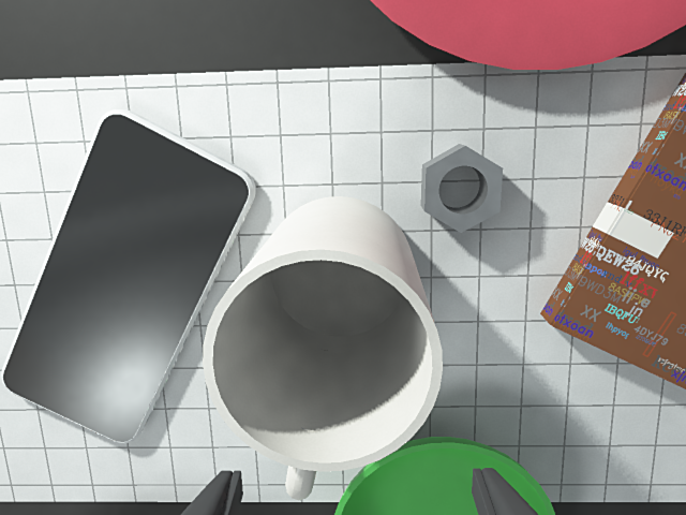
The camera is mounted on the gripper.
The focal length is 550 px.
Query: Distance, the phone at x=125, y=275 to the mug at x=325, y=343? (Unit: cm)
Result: My estimate is 9.9 cm.
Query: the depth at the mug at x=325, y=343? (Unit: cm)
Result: Looks like 25.7 cm.
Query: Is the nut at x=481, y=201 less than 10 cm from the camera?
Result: no
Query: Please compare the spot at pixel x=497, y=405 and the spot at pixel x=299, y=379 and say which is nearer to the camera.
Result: The spot at pixel x=299, y=379, by the look of it.
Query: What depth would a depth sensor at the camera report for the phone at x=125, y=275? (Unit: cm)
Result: The camera is 26.0 cm from the phone at x=125, y=275.
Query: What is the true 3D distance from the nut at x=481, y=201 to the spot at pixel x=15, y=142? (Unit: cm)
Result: 21.3 cm
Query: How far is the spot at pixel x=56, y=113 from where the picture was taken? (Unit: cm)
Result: Roughly 25.1 cm from the viewpoint.
